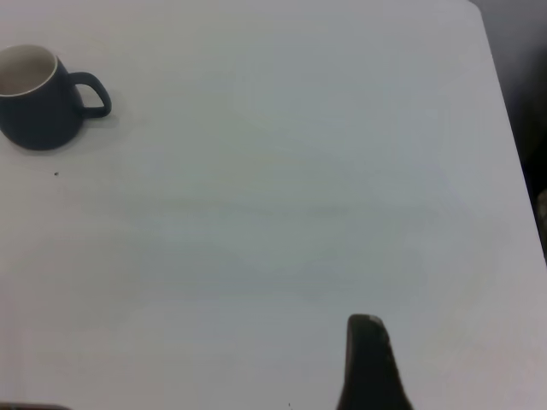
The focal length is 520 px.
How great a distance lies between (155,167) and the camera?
0.581m

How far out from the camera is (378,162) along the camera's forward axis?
23.01 inches

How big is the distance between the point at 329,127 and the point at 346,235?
0.146 meters

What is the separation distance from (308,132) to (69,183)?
27.3cm

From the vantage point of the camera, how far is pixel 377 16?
717 mm

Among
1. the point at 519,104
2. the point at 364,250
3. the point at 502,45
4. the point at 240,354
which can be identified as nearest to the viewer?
the point at 240,354

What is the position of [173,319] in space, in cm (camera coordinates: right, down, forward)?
(-8.9, 10.4, 48.7)

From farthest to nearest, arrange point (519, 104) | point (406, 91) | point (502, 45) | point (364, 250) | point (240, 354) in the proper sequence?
point (519, 104), point (502, 45), point (406, 91), point (364, 250), point (240, 354)

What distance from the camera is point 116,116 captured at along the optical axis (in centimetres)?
62.1

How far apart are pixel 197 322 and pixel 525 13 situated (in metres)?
0.766

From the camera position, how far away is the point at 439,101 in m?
0.633

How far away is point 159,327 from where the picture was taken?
1.586 ft

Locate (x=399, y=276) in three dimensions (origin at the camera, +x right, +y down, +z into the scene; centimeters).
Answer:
(12.8, 6.6, 51.0)

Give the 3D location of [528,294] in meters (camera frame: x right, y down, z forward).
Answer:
(0.248, 0.081, 0.501)

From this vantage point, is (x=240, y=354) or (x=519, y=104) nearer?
(x=240, y=354)

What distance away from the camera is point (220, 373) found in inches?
18.16

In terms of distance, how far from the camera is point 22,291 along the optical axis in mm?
503

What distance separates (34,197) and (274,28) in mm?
375

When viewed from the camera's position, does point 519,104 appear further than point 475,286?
Yes

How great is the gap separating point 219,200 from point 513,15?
649 millimetres

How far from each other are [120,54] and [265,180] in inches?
10.79

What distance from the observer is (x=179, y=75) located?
0.658m

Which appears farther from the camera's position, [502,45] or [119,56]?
[502,45]
